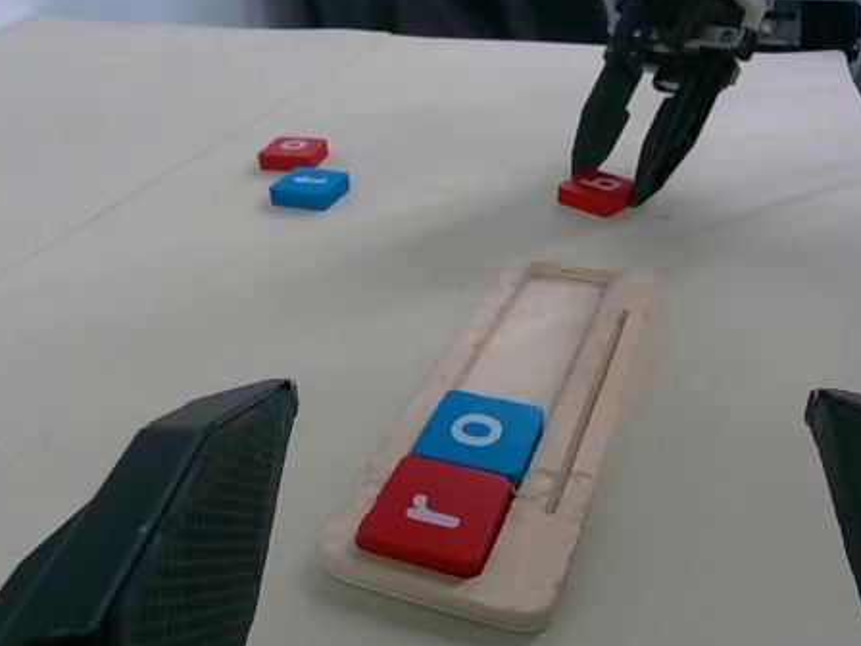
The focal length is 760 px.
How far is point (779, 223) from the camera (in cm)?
35.1
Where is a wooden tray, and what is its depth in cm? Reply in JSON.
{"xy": [552, 335], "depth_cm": 26.6}
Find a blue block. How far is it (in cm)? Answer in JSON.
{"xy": [475, 431], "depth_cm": 21.1}
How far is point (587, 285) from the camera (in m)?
0.296
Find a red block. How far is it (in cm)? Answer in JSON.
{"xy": [437, 514], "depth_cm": 18.3}
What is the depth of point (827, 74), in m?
0.577
